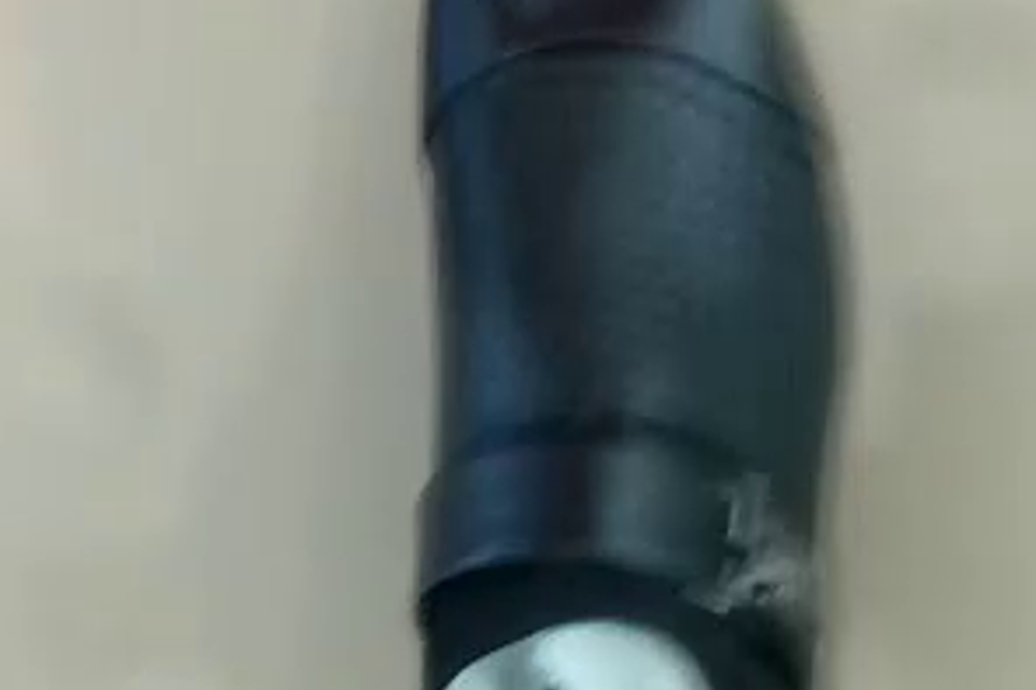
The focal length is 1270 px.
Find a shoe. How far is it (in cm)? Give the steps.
Position in the image: (621, 113)
Opposite edges: (439, 448), (824, 451)
Size in the image = √((824 − 439)² + (451 − 448)²) = 385 px
Actual size ≈ 7.5 cm
Depth = focal length × actual size ÷ size in the image = 1270 × 7.5 ÷ 385 = 24.7 cm
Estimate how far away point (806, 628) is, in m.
0.235
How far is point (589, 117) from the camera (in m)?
0.235
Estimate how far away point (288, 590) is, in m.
0.338
